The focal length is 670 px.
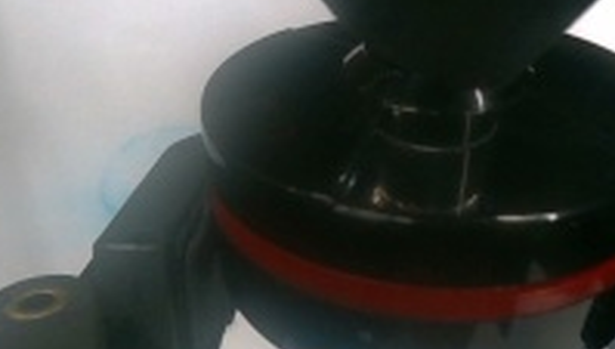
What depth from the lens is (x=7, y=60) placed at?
0.26 metres

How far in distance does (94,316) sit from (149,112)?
0.580ft

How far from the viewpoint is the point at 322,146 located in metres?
0.07

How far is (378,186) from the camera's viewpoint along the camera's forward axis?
0.225 ft

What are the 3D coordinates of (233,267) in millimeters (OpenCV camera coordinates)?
(-9, 11, 82)

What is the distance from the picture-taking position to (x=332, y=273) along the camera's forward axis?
0.230 ft

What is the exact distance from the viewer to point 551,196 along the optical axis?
6.7 centimetres

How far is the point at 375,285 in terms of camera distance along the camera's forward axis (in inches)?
2.70

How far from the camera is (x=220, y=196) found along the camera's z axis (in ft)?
0.26

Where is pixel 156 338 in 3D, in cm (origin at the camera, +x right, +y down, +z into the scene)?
(-1.6, 1.7, 7.3)

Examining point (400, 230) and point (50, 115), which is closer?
point (400, 230)

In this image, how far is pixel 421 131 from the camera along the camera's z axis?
73 mm

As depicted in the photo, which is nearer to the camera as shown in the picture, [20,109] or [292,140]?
[292,140]

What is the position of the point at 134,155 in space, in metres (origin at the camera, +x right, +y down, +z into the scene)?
(-0.055, -0.006, 0.222)

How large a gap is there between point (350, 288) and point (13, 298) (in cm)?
3.4

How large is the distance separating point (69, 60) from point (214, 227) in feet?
0.64

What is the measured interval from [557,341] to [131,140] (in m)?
0.18

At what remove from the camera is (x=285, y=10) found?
281 mm

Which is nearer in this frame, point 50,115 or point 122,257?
point 122,257

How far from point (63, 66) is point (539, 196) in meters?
0.22
